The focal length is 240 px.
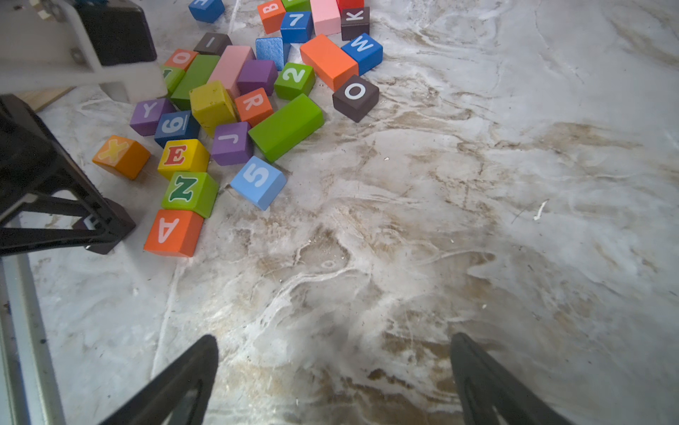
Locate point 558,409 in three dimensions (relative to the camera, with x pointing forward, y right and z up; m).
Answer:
(0.122, 0.115, -0.094)

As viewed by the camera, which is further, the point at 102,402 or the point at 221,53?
the point at 221,53

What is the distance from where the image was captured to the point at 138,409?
2.41 inches

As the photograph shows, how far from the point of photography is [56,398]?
0.150 metres

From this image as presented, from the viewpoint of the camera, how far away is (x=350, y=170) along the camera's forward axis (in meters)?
0.192

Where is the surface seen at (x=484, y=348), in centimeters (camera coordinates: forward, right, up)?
(13.6, 8.5, -7.3)

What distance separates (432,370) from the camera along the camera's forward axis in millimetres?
134

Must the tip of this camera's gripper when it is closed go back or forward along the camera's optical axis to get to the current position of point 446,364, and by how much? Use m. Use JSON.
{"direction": "forward", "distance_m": 0.039}

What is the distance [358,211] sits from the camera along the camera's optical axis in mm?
177

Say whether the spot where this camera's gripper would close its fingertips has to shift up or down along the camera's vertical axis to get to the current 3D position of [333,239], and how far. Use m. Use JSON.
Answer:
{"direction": "up", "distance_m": 0.032}

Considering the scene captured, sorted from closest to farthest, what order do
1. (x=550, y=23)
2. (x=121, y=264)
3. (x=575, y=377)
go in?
(x=575, y=377), (x=121, y=264), (x=550, y=23)

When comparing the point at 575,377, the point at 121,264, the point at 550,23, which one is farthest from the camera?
the point at 550,23

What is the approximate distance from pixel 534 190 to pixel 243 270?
0.213 m

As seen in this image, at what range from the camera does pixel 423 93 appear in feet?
0.710

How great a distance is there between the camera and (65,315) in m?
0.170

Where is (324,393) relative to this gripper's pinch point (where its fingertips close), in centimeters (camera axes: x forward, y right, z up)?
(4.0, -0.6, -4.6)

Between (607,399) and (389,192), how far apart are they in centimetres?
15.3

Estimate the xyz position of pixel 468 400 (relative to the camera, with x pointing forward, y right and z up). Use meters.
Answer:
(0.085, 0.048, -0.063)

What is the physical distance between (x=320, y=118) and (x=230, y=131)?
78 mm

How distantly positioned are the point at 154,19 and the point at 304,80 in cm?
27.3

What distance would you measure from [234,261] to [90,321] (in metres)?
0.106

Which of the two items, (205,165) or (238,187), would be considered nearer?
(238,187)

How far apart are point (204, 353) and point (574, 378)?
0.182 meters

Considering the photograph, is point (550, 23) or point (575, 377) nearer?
point (575, 377)

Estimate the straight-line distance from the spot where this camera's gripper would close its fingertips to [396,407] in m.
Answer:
0.068

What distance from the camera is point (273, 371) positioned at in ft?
0.468

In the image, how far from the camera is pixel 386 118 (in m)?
0.210
